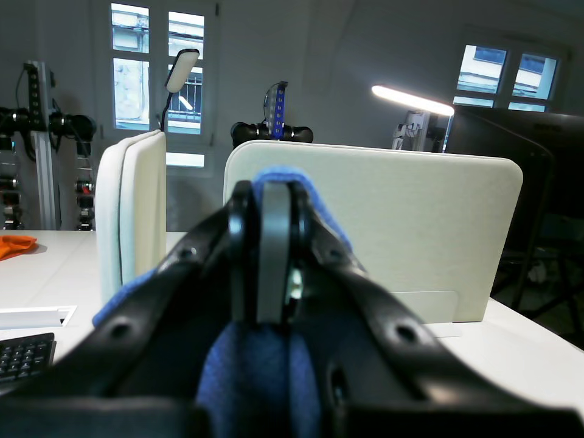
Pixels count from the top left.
The camera is separated from pixel 188,134 by 2.5 m.
The camera is separated from pixel 188,168 by 2.6 m.
The camera is separated from pixel 376,47 by 2.6 m.
The camera is separated from pixel 504,60 by 2.9 m.
The camera is separated from pixel 14,320 by 0.7 m.
The camera is separated from pixel 119,225 by 0.3 m.
